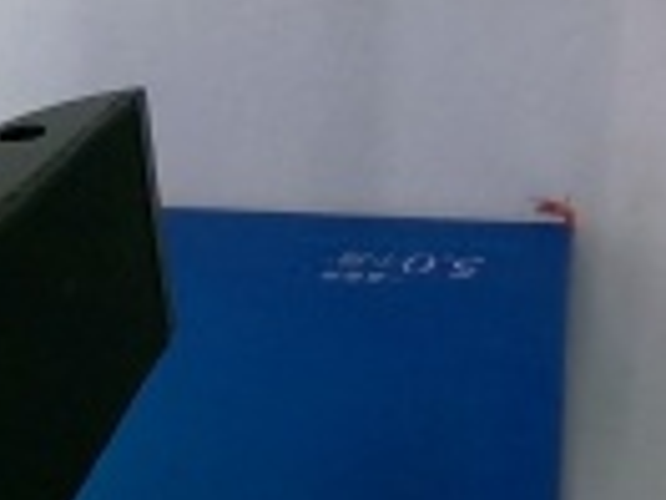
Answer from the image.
Relative to the camera, the box lid at <310, 441> sits at a depth of 18.4 centimeters.
Between the box lid at <310, 441> and the point at <562, 325>, the distance is 5.8 centimeters.
When the point at <592, 477> and the point at <441, 260> are compared by distance to the camera, the closer is the point at <441, 260>.
From the point at <572, 305> to the point at <330, 411> it is 9.5 centimeters.
The vector from the point at <592, 477> to the point at <441, 260> has a length of 8.1 centimeters.
From where the picture was taken, the point at <562, 325> is about 21.3 centimeters away.
